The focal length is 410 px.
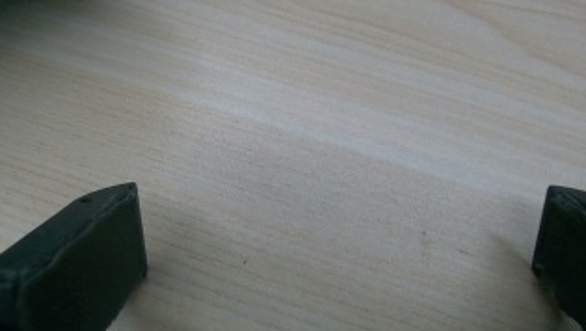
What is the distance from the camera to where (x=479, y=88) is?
121mm

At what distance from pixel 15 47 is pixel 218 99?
0.071 m

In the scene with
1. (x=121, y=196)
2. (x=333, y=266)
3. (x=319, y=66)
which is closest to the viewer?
(x=121, y=196)

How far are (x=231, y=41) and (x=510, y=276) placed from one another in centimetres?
10.4

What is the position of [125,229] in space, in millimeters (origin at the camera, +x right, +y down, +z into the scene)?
(-31, 12, 75)

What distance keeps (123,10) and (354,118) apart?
0.289ft

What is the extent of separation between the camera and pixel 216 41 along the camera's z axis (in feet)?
0.432

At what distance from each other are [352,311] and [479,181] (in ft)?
0.159

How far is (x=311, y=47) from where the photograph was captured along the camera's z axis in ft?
0.425

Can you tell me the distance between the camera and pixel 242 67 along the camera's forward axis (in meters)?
0.126

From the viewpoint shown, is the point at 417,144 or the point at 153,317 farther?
the point at 417,144

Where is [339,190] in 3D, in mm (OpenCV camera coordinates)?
(12, 7, 106)

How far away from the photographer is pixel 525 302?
0.299 ft

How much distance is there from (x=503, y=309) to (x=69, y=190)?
0.365 feet

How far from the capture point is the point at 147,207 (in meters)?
0.105

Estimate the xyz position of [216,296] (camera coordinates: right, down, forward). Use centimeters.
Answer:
(-1.8, 3.0, 9.4)

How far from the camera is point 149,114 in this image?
118 mm

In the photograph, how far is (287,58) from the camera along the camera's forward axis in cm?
12.8

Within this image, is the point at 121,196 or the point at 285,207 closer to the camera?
the point at 121,196

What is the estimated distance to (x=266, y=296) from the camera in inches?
3.67

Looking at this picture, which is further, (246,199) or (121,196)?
(246,199)

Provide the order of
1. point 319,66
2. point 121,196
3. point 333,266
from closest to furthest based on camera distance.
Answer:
point 121,196, point 333,266, point 319,66

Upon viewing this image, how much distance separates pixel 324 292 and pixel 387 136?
47 millimetres
